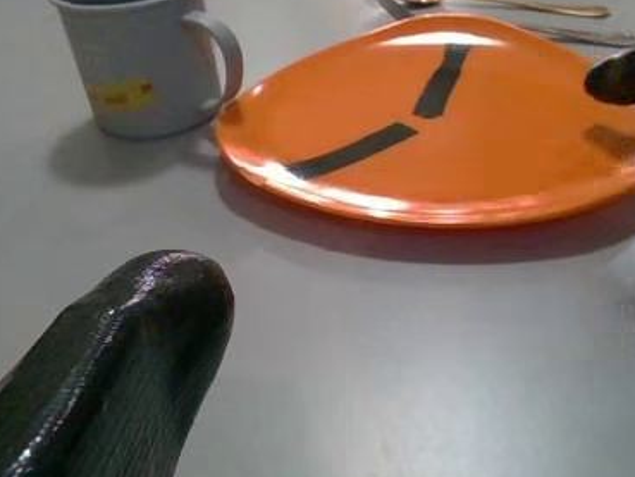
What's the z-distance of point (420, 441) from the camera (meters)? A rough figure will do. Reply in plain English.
It's roughly 0.22 m from the lens.
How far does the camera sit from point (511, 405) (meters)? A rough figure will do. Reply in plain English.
0.23 m, roughly.
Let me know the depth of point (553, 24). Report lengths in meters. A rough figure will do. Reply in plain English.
Roughly 0.48 m from the viewpoint.
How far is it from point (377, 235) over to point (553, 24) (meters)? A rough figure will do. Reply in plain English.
About 0.27 m apart.
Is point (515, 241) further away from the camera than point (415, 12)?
Nope.
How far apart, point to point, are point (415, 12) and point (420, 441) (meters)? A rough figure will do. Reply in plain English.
It's about 0.38 m.
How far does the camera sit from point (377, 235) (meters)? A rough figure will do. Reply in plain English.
The camera is 0.31 m from point (377, 235).
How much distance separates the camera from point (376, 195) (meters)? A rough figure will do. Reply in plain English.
Estimated at 0.32 m.
